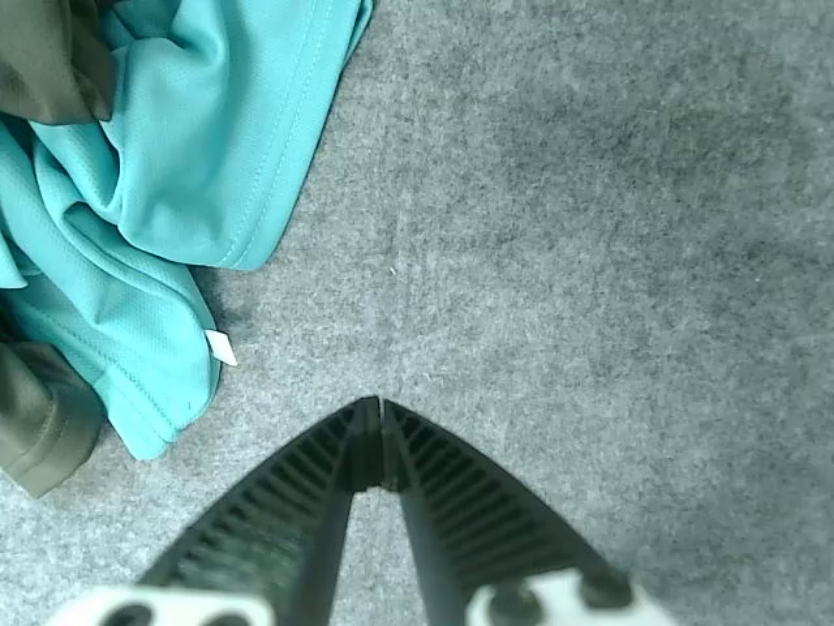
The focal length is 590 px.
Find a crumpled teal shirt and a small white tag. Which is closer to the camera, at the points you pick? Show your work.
Crumpled teal shirt: at (197, 145), depth ≈ 19.6 cm
Small white tag: at (223, 347), depth ≈ 22.5 cm
Comparison: 19.6 < 22.5
Closer to the camera: crumpled teal shirt
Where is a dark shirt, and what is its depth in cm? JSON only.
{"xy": [39, 59], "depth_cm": 15.6}
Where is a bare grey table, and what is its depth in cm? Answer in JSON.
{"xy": [600, 261], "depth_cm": 22.0}
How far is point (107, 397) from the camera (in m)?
0.235
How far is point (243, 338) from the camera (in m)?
0.235
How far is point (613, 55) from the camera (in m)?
0.204
